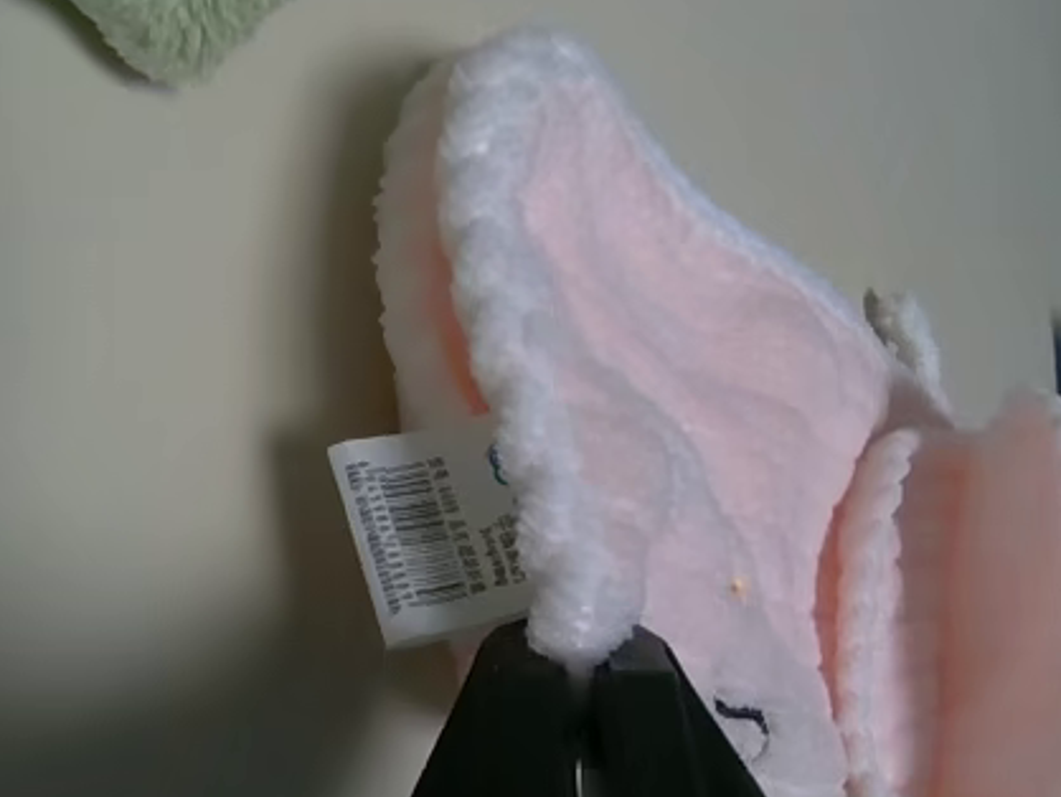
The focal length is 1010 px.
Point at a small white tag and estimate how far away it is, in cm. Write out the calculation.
Position in the image: (422, 534)
Edges: (407, 436), (465, 630)
Size in pixels = √((465 − 407)² + (630 − 436)²) = 202 px
Actual size ≈ 2.4 cm
Distance = focal length × actual size ÷ size in pixels = 1010 × 2.4 ÷ 202 = 12.0 cm
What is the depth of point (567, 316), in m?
0.134
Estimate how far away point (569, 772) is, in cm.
8.9
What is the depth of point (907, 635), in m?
0.226
